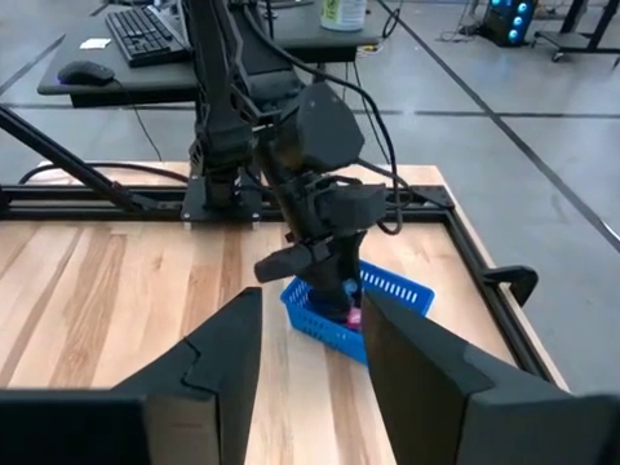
<question>Less than 4 feet from the camera: is that where the point at (469, 194) is?</question>
<answer>no</answer>
<question>Less than 1.2 feet from the camera: is that where the point at (379, 273) is?</question>
<answer>no</answer>
<question>Less than 0.6 feet from the camera: is that where the point at (339, 429) is?</question>
<answer>no</answer>
<question>Less than 5.2 feet from the camera: is that where the point at (553, 115) is?</question>
<answer>no</answer>
<question>Less than 20 feet from the camera: is that where the point at (470, 131) is?</question>
<answer>yes</answer>
